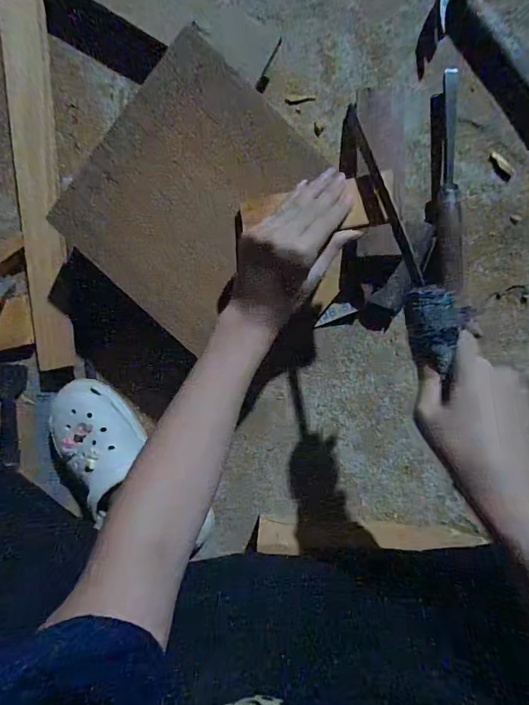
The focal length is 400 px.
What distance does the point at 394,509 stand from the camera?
0.511 meters

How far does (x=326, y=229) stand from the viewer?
31.9 cm

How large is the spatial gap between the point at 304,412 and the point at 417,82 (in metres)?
0.399

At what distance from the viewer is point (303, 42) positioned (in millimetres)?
451

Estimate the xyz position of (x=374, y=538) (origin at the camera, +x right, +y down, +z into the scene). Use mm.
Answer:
(133, 225, 489)

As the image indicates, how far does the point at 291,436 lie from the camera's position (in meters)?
0.512

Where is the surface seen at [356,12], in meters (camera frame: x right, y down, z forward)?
(0.101, -0.373, 0.442)

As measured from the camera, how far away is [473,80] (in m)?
0.438

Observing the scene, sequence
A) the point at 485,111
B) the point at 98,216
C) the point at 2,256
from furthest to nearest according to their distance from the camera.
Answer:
the point at 2,256
the point at 485,111
the point at 98,216

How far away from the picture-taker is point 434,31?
43.8 centimetres

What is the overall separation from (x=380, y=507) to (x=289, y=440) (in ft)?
0.469

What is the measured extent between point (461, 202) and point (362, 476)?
0.347 m

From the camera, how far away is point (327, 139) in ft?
1.520

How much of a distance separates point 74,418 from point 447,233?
18.71 inches

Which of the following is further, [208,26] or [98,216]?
[208,26]

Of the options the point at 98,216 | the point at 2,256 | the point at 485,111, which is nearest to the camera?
the point at 98,216

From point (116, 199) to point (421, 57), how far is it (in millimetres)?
368

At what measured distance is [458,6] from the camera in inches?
16.66

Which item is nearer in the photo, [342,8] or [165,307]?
[165,307]

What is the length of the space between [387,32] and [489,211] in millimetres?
227

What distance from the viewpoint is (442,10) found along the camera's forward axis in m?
0.420

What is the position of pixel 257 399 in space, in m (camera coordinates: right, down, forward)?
(-0.009, 0.058, 0.500)
